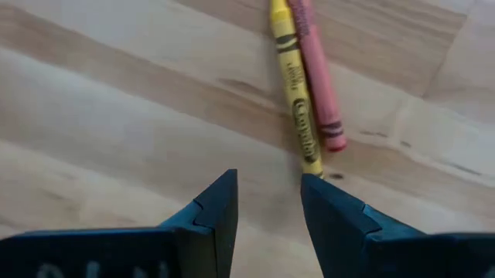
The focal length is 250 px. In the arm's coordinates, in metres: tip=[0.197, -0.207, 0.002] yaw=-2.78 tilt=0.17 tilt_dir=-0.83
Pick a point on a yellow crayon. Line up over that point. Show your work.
Yellow crayon: pixel (295, 100)
Spot straight below the gripper: (275, 171)
Offset right in the image ≈ 0.008 m
Offset up in the image ≈ 0.035 m
Image right, in the arm's axes = (cos(yaw), sin(yaw)) = (cos(-2.78), sin(-2.78)) = (-0.935, -0.354)
Image up, in the arm's axes = (-sin(yaw), cos(yaw)) = (0.354, -0.935)
Move = offset right × image right + offset up × image up = 0.008 × (-0.935, -0.354) + 0.035 × (0.354, -0.935) = (0.005, -0.036) m
Goal = tip + move = (0.197, -0.207) + (0.005, -0.036) = (0.202, -0.243) m
Distance to move = √(0.005² + (-0.036)²) = 0.036 m
Lined up to begin with (within 0.02 m)? 0.036 ≥ 0.02, so no
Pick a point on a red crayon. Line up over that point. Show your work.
Red crayon: pixel (318, 85)
Spot straight below the gripper: (275, 171)
Offset right in the image ≈ 0.017 m
Offset up in the image ≈ 0.042 m
Image right, in the arm's axes = (cos(yaw), sin(yaw)) = (cos(-2.78), sin(-2.78)) = (-0.935, -0.354)
Image up, in the arm's axes = (-sin(yaw), cos(yaw)) = (0.354, -0.935)
Move = offset right × image right + offset up × image up = 0.017 × (-0.935, -0.354) + 0.042 × (0.354, -0.935) = (-0.001, -0.045) m
Goal = tip + move = (0.197, -0.207) + (-0.001, -0.045) = (0.196, -0.252) m
Distance to move = √((-0.001)² + (-0.045)²) = 0.045 m
Lined up to begin with (within 0.02 m)? 0.045 ≥ 0.02, so no
